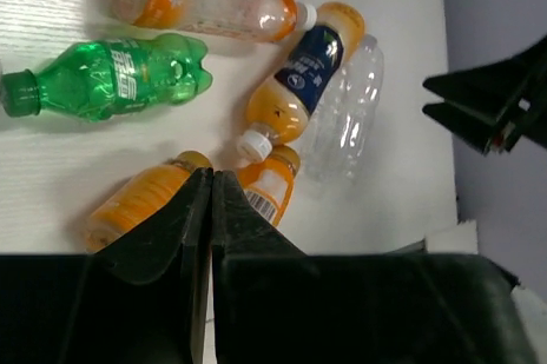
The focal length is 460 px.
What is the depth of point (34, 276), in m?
0.033
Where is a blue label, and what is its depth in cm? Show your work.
Position in the image: (312, 64)
Opposite edges: (292, 52), (330, 78)
Apparent span = sqrt((330 - 292)**2 + (78 - 52)**2) = 46 px
True span ~ 4.8 cm
Depth = focal length * true span / apparent span = 460 * 4.8 / 46 = 48.0 cm
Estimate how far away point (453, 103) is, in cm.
44.8
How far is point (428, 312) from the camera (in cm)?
3.1
